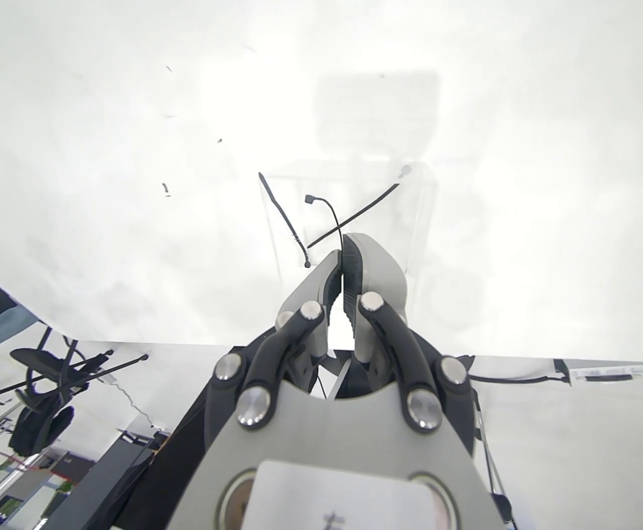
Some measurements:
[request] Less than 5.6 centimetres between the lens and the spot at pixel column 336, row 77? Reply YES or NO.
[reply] NO
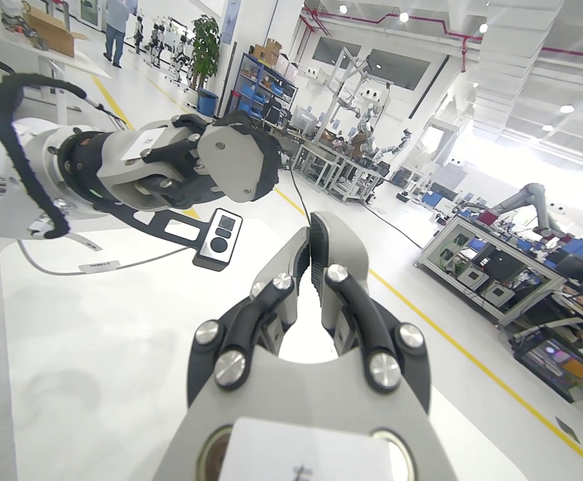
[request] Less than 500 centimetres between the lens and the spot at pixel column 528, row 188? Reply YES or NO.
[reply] YES
